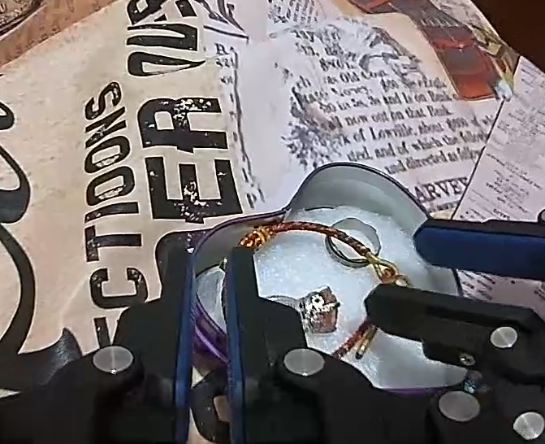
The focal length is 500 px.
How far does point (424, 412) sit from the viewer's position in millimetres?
76

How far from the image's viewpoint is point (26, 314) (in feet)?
0.58

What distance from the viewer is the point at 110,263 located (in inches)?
7.30

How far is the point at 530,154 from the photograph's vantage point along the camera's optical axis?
0.28 meters

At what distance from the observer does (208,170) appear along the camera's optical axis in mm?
221

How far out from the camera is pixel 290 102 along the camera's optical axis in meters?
0.26

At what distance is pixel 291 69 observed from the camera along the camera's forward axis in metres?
0.27

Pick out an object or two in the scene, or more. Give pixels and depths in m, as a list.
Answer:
- heart-shaped tin [344,178]: 0.199 m

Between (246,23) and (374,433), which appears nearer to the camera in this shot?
(374,433)

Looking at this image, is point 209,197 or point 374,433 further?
point 209,197

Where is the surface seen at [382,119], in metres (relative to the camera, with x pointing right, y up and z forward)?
(0.060, 0.053, 0.261)

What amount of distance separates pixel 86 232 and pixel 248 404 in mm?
132

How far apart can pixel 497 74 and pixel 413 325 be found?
24.7 cm

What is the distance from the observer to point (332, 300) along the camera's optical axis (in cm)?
16.7

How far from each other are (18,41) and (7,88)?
139 mm

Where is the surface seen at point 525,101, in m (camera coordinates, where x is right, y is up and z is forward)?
(0.178, 0.076, 0.308)

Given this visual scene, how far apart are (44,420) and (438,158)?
0.23 m

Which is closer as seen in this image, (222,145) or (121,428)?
(121,428)
